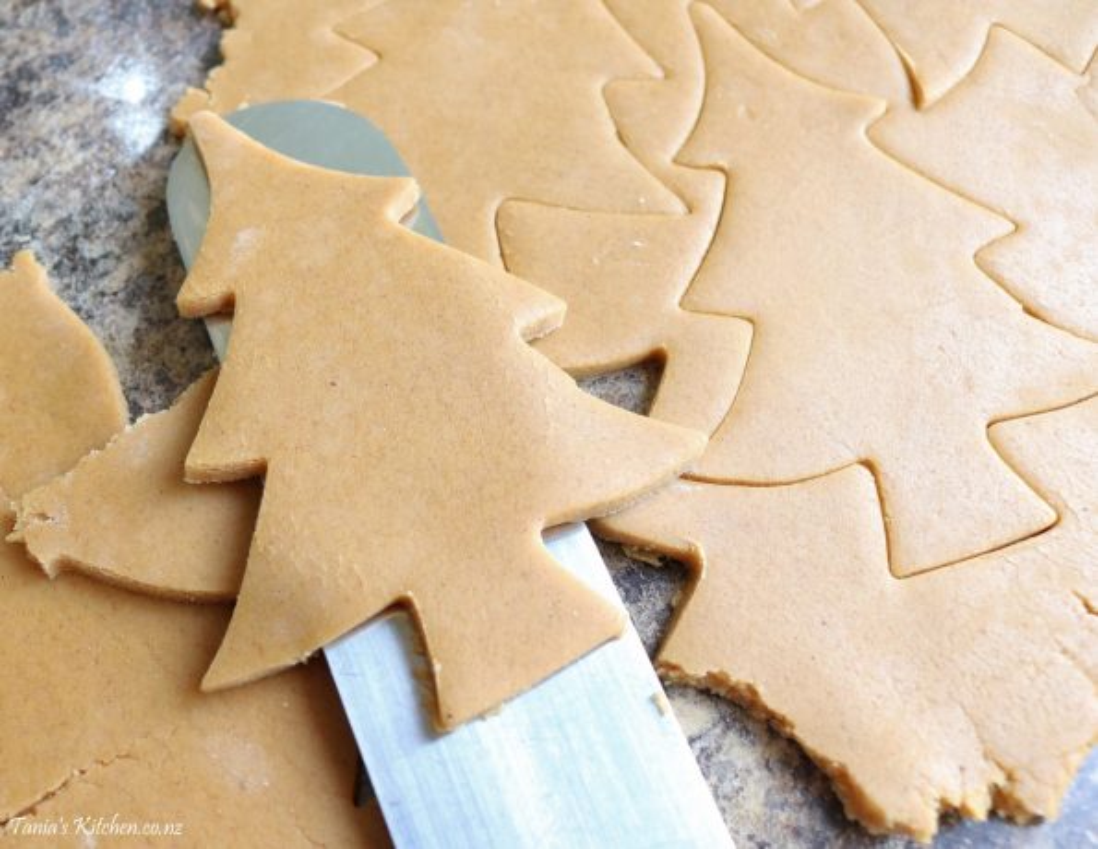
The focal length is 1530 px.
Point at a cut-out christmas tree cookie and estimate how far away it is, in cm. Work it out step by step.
Pixel: (395, 434)
Edges: (207, 113), (539, 678)
Apparent span = √((539 - 207)² + (678 - 113)²) = 655 px
Physical span ≈ 9.5 cm
Depth = focal length × physical span / apparent span = 1530 × 9.5 / 655 = 22.2 cm
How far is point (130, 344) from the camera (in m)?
0.253
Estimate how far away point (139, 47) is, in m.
0.287
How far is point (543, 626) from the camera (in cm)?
21.1
